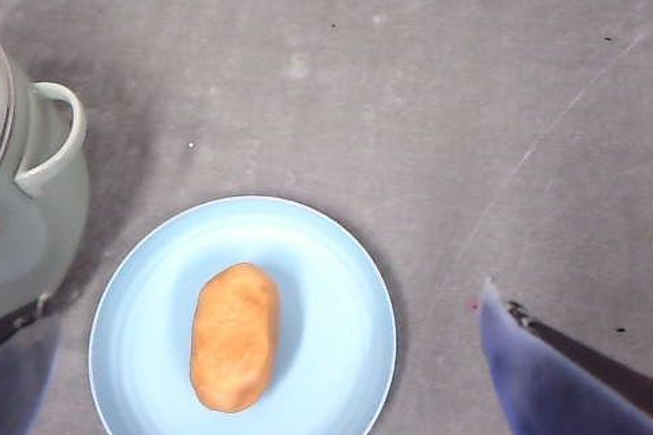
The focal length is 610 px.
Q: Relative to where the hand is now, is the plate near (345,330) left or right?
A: right
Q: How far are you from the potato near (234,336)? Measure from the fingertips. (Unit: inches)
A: 9.2 inches
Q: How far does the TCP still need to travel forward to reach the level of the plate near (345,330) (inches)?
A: 9.1 inches
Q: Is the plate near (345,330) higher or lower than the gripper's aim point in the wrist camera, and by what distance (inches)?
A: 6.3 inches down
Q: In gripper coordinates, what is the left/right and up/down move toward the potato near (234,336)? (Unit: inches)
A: 0.9 inches left and 5.3 inches down
